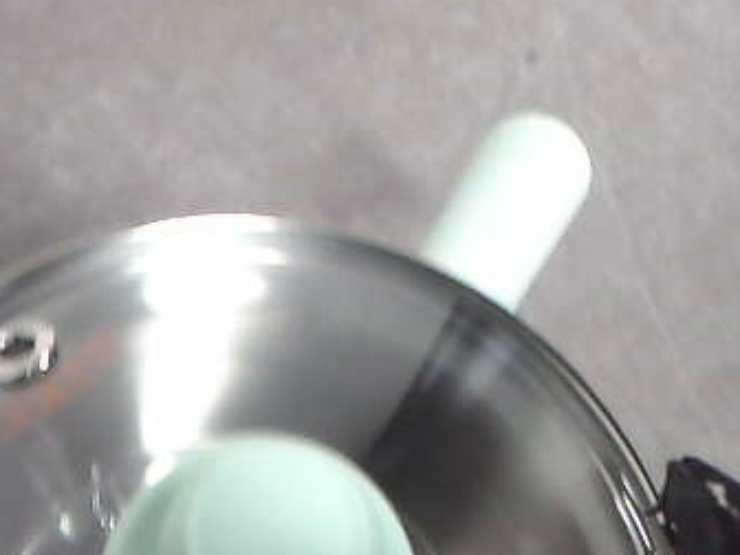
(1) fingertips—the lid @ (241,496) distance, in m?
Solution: 0.023 metres
